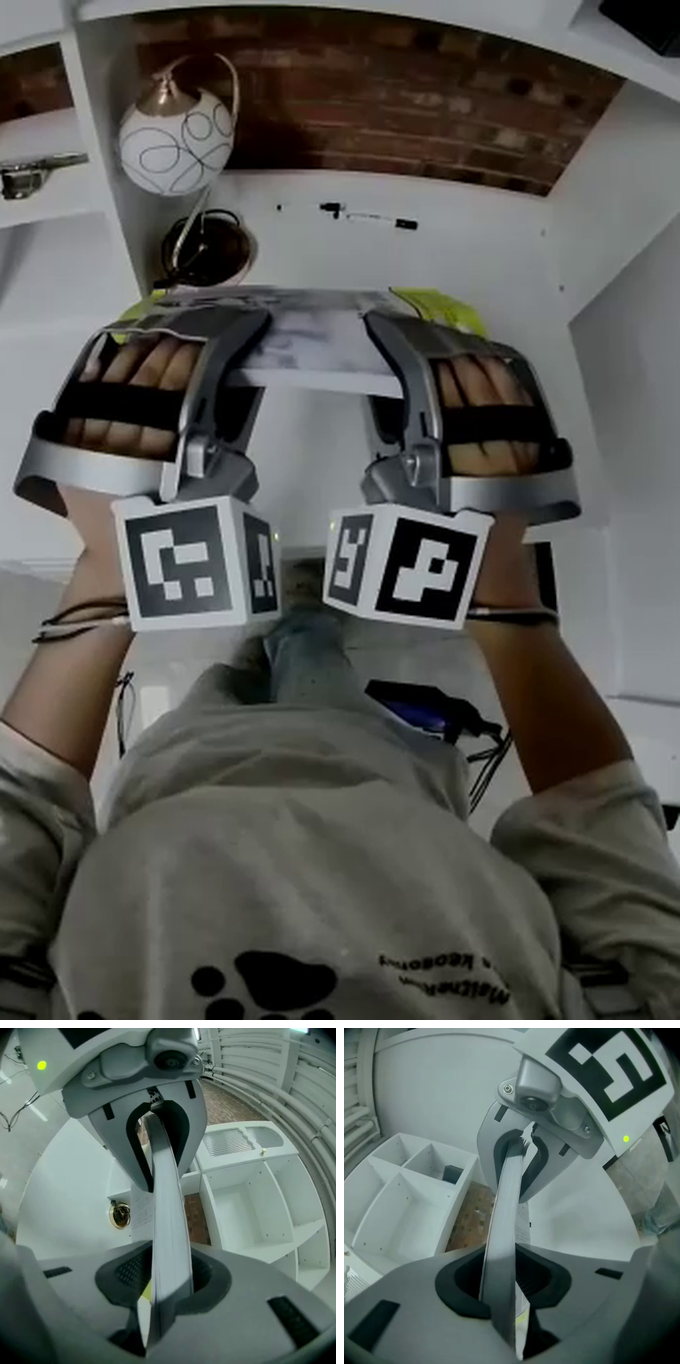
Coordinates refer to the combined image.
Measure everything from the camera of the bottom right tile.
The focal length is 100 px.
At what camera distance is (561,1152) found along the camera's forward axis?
0.086 m

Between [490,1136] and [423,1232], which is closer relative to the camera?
[490,1136]

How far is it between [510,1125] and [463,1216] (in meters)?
0.670

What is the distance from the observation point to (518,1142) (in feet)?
0.415

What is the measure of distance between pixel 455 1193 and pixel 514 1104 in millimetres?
399

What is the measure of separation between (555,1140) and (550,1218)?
53.4 cm

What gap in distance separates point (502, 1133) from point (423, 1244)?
0.621m

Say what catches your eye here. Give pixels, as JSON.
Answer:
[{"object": "white shelves", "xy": [400, 1205]}]

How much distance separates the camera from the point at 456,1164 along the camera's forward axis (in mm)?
590

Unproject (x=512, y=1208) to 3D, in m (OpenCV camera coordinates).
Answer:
(0.001, 0.013, 0.104)

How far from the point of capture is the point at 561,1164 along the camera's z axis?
9.3 centimetres

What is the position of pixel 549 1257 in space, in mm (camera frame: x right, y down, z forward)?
(32, 51, 73)

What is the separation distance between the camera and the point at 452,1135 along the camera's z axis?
2.390 ft

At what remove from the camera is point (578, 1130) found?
6.3 centimetres

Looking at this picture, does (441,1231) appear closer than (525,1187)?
No

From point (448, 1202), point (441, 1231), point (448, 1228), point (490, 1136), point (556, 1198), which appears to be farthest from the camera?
point (556, 1198)

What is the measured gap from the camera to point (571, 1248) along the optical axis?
37.5cm

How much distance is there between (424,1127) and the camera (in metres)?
0.608
